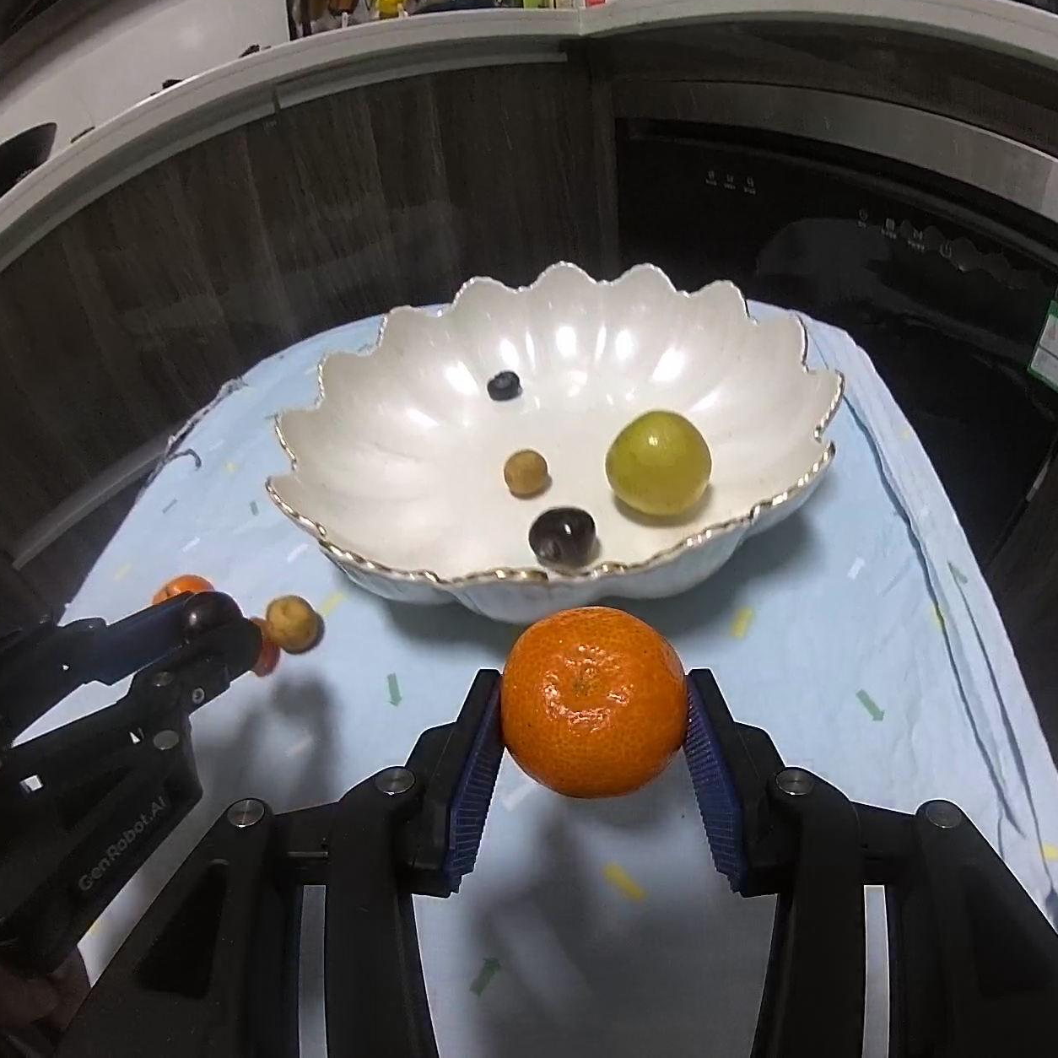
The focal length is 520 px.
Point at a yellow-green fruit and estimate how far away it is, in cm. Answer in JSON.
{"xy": [658, 466], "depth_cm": 22.1}
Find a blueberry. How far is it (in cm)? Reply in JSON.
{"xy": [559, 534], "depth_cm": 22.0}
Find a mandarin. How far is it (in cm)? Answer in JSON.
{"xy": [592, 682], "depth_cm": 10.2}
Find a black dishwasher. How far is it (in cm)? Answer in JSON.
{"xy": [976, 305], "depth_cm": 29.9}
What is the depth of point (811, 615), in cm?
21.1
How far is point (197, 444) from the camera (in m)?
0.335
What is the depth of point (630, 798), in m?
0.166
